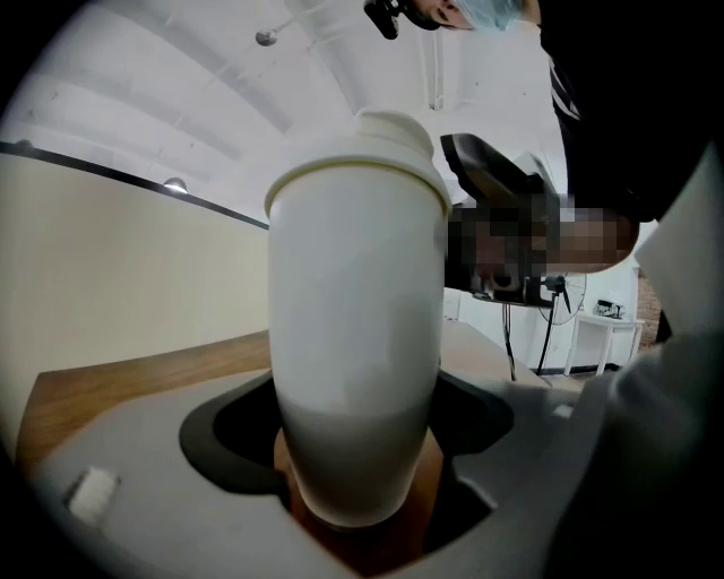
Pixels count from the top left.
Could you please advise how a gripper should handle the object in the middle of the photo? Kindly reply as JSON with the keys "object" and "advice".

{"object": "white lidded bottle", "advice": "Grip it gently around the body below the lid and keep it upright in case there is liquid inside."}

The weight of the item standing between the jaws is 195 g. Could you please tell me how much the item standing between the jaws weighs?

The item between the jaws weighs 195 g.

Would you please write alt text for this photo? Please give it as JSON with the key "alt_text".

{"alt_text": "Fisheye view of a white lidded bottle standing between dark gripper jaws, with a person in a face mask leaning in at the upper right."}

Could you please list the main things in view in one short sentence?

I can see a white lidded bottle, dark gripper jaws, a wooden surface, a person wearing a face mask, a fan and a small white table.

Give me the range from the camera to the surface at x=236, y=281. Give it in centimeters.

The depth is 32.5 cm.

